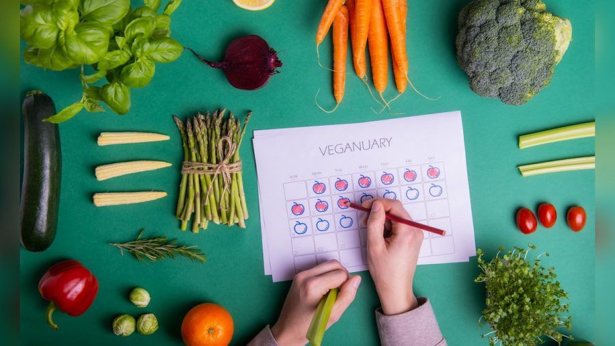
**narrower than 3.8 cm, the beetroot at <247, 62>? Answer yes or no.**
no

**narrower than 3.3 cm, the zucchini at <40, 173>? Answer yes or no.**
no

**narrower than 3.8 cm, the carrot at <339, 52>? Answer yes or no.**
yes

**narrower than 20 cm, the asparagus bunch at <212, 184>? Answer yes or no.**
yes

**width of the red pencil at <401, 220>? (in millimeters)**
Approximately 7 mm.

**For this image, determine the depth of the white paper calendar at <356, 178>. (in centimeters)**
Maybe 85.2 cm.

